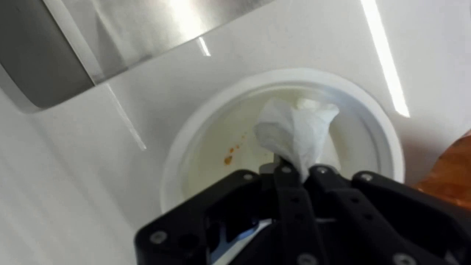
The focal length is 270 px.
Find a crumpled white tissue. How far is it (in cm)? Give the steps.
Location: (294, 129)
Edge pixels: (257, 120), (324, 146)
Size in pixels = √((324 - 257)² + (146 - 120)²) = 72 px
Real size ≈ 3.8 cm
Depth = focal length · real size / size in pixels = 270 · 3.8 / 72 = 14.2 cm
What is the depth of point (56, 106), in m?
0.193
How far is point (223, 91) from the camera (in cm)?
20.5
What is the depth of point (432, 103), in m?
0.231
